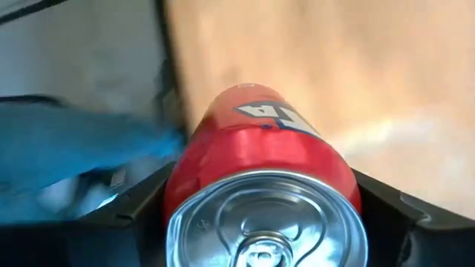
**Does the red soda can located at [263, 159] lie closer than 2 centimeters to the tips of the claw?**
No.

